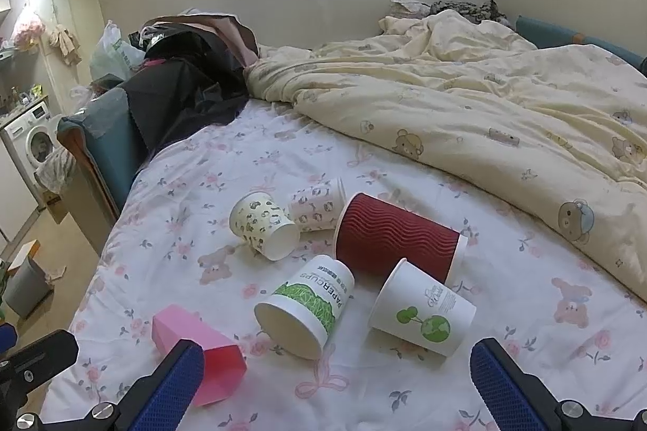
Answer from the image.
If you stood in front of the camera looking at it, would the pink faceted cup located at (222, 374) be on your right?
Yes
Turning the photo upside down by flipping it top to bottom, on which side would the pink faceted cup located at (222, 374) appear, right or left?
Left
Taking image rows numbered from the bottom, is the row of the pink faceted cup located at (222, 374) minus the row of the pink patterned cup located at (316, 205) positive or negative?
Negative
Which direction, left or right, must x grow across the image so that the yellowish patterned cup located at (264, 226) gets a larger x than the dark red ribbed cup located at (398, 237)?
Left
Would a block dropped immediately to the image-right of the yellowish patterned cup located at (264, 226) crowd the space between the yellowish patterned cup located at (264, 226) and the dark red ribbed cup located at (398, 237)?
Yes
